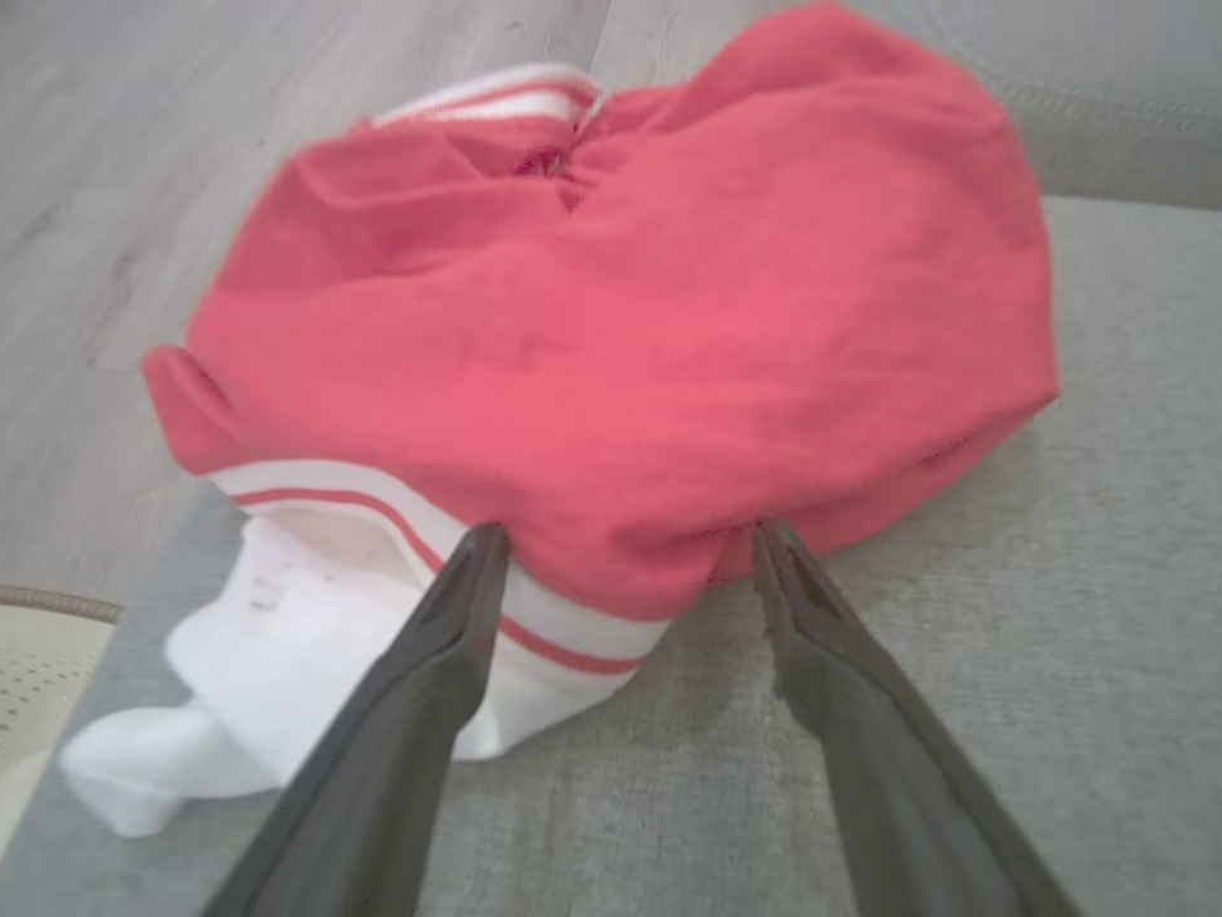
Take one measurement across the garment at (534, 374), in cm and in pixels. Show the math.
Physical size ≈ 18.9 cm
Edges: (270, 536), (987, 97)
Size in the image = √((987 - 270)² + (536 - 97)²) = 841 px
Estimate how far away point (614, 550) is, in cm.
10.3
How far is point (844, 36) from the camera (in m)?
0.15
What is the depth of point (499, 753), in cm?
11.2
